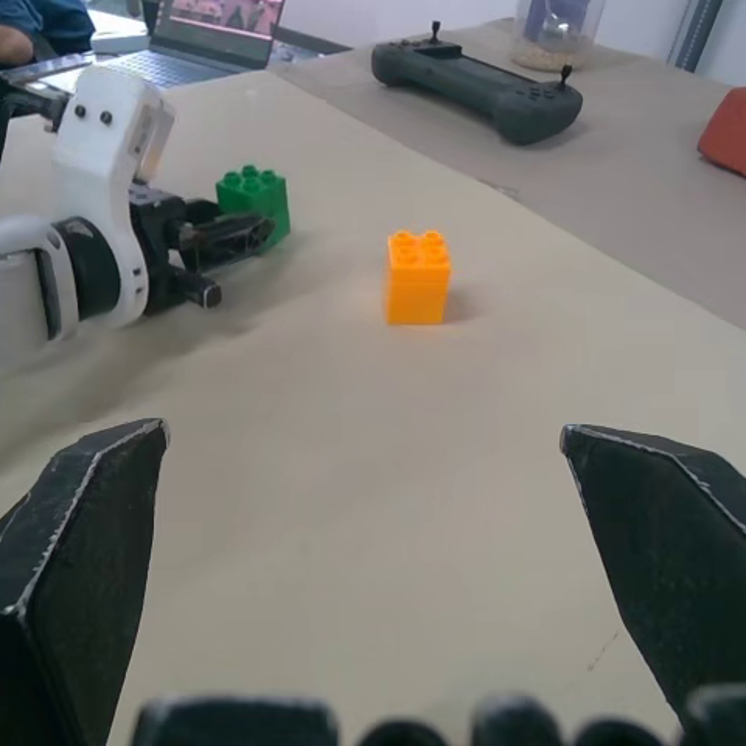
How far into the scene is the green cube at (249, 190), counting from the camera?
About 14.1 inches from the camera.
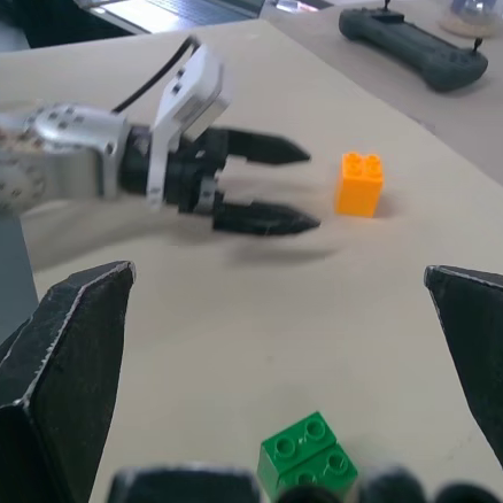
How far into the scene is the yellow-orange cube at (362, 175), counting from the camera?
About 13.6 inches from the camera.
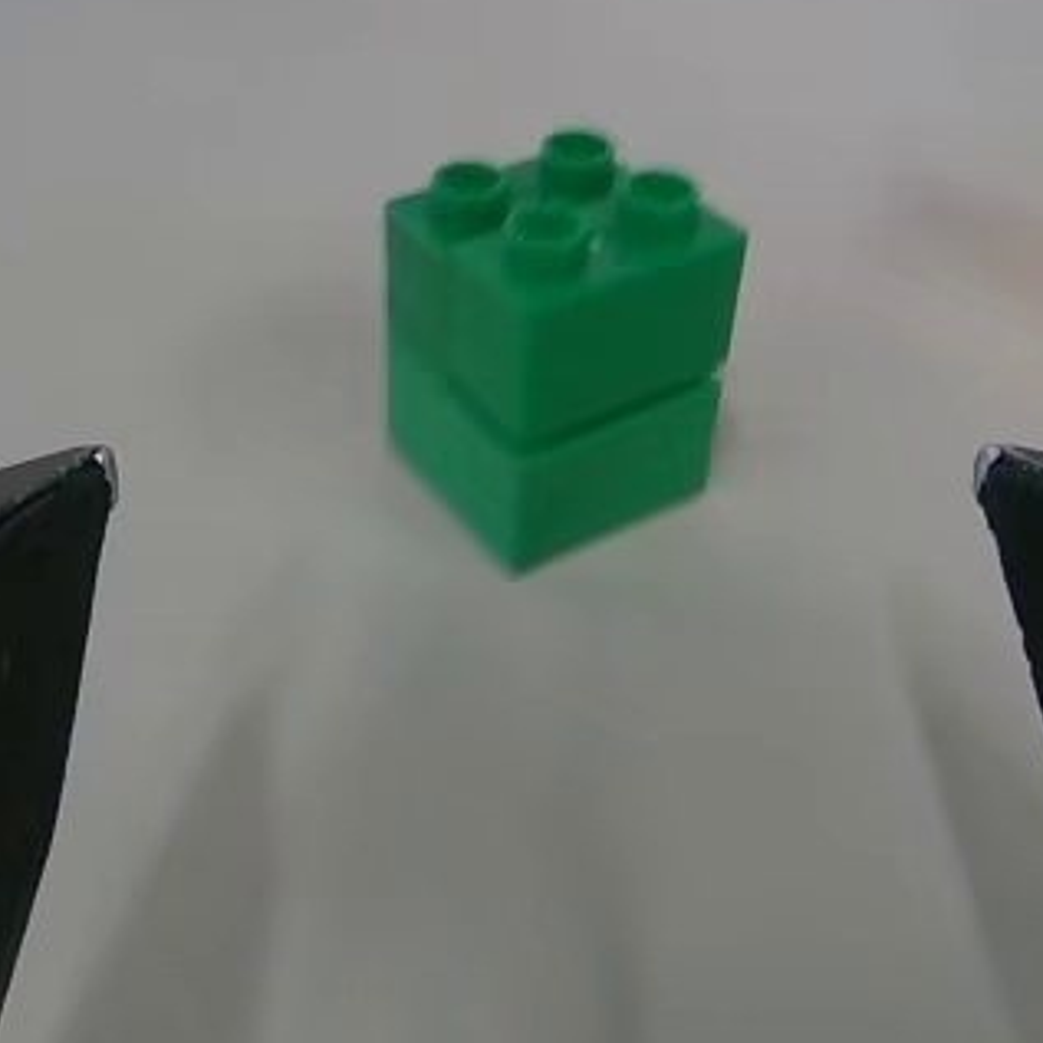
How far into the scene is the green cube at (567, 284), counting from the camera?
About 5.7 inches from the camera.
